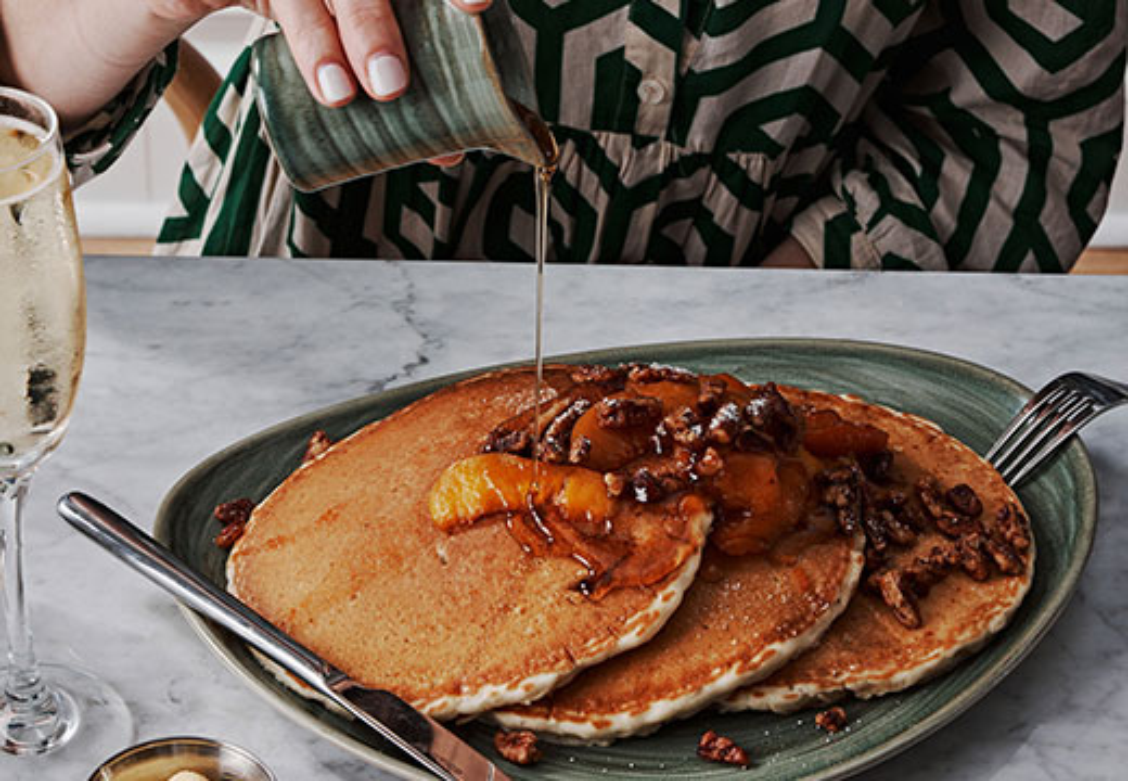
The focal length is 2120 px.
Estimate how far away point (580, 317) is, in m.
0.902
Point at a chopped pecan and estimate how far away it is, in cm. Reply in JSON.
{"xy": [627, 413], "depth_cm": 71.7}
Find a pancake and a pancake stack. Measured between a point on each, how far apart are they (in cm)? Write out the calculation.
Pancake: at (432, 575), depth ≈ 68.6 cm
Pancake stack: at (638, 547), depth ≈ 67.9 cm
Gap in the image plane ≈ 6.7 cm
Depth gap = 68.6 - 67.9 = 0.7 cm
Distance = √(gap in the image plane² + depth gap²) = √(6.7² + 0.7²) = 6.7 cm
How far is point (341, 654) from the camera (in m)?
0.665
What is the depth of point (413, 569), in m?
0.690
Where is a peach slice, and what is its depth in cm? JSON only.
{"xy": [515, 491], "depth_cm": 69.9}
